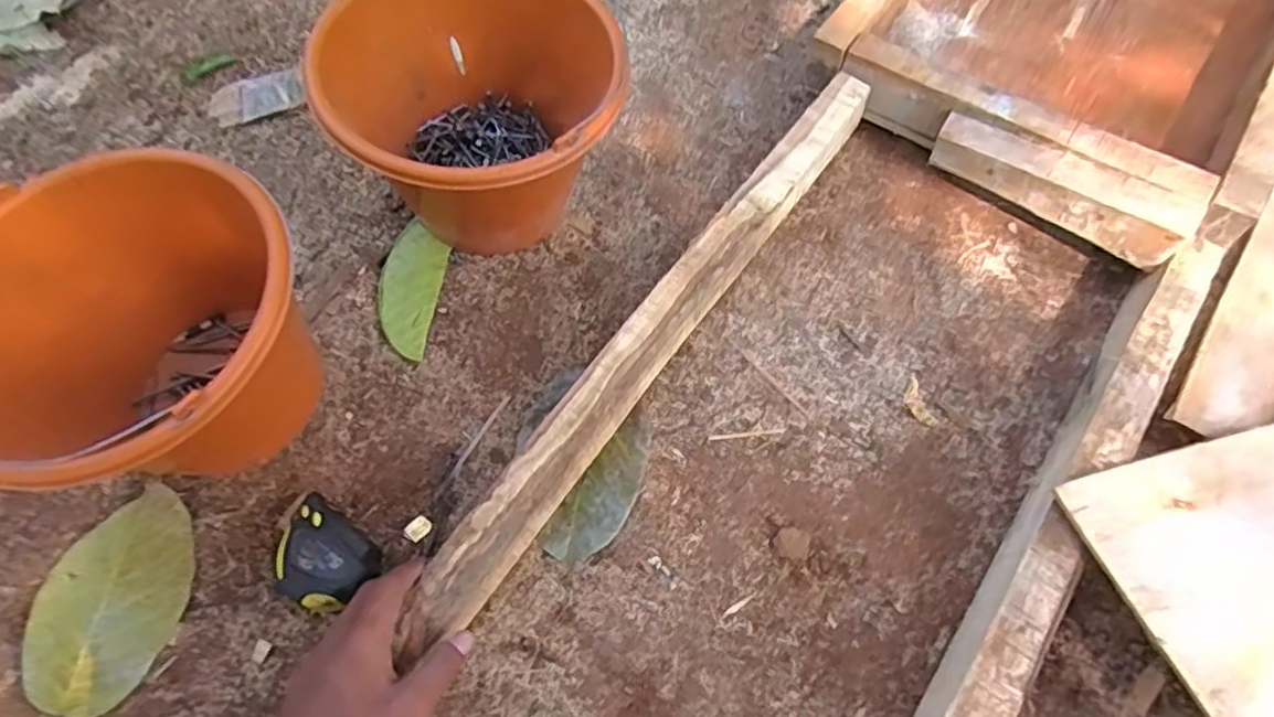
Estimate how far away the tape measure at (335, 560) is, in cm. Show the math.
Opposite edges: (293, 505), (375, 577)
Actual size ≈ 8.4 cm
Apparent size = √((375 − 293)² + (577 − 505)²) = 109 px
Focal length ≈ 690 px
Depth = focal length × actual size / apparent size = 690 × 8.4 / 109 = 53.2 cm
